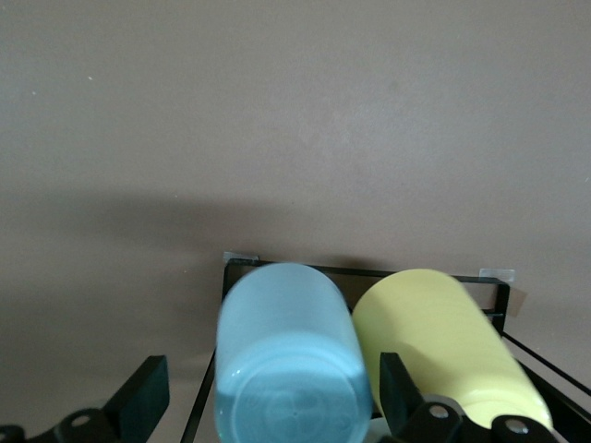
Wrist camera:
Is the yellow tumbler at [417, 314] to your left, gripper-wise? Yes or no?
No

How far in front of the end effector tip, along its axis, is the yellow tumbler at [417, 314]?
0.02 m

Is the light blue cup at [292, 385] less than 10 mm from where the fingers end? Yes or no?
No

